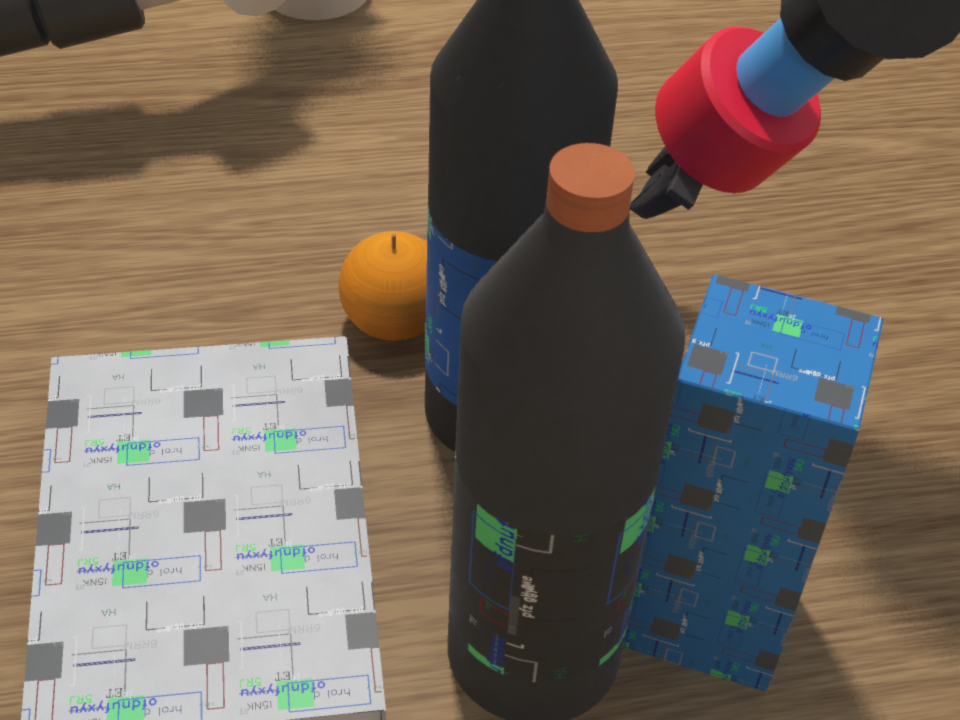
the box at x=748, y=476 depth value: 61.8 cm
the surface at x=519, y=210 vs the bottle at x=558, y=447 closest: The bottle at x=558, y=447
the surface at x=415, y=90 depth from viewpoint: 105.4 cm
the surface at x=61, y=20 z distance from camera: 91.6 cm
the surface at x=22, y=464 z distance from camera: 80.5 cm
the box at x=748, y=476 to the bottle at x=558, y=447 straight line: 10.7 cm
